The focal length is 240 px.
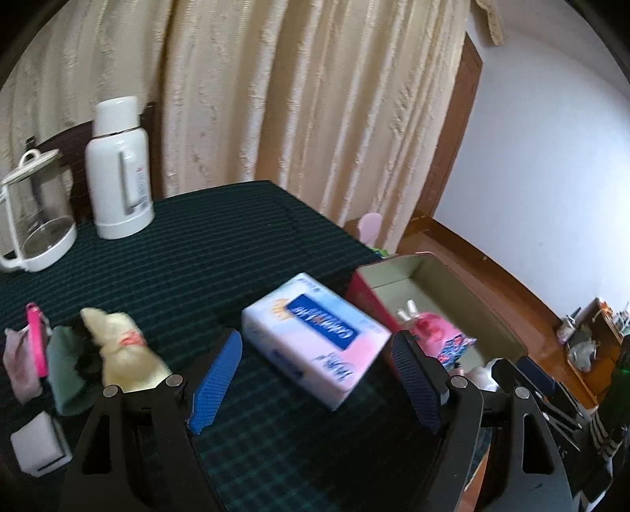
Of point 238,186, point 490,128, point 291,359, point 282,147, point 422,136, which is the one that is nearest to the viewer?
point 291,359

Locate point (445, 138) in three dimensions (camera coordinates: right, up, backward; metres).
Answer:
(1.122, 1.107, -1.669)

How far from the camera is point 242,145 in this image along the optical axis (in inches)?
24.29

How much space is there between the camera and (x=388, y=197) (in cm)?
133.3

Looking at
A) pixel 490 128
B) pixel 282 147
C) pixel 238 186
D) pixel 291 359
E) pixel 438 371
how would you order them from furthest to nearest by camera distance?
pixel 490 128 → pixel 282 147 → pixel 238 186 → pixel 291 359 → pixel 438 371

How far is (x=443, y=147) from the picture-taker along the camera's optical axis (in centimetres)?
173.1

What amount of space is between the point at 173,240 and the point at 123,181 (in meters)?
0.14

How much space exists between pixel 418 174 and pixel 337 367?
1441mm

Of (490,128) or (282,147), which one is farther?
(490,128)

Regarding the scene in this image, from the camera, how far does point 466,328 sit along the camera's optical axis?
1.075 ft

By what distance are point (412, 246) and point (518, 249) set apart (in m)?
1.18

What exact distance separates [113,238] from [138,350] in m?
0.29

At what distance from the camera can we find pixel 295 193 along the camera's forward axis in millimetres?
823

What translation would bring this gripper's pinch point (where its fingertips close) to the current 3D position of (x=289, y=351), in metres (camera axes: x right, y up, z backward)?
(-0.023, -0.040, -0.075)

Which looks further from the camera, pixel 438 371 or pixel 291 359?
pixel 291 359

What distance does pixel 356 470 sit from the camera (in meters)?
0.16

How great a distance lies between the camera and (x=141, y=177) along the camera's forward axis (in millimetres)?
317

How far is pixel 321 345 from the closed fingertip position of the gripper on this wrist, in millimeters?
85

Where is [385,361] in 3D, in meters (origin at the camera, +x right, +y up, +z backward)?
(0.082, -0.111, -0.263)

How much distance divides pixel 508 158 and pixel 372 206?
5.723 ft

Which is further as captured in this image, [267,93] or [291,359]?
[267,93]

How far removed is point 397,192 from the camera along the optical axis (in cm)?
134.3

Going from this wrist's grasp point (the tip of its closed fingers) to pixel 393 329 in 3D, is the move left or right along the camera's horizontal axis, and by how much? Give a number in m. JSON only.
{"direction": "right", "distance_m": 0.082}

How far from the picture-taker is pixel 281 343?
0.21 m

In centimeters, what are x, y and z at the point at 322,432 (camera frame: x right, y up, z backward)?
(0.7, -15.3, -18.8)

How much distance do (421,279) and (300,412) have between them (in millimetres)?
310

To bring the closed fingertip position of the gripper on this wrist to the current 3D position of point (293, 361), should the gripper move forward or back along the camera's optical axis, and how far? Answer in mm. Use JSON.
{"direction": "forward", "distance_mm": 76}
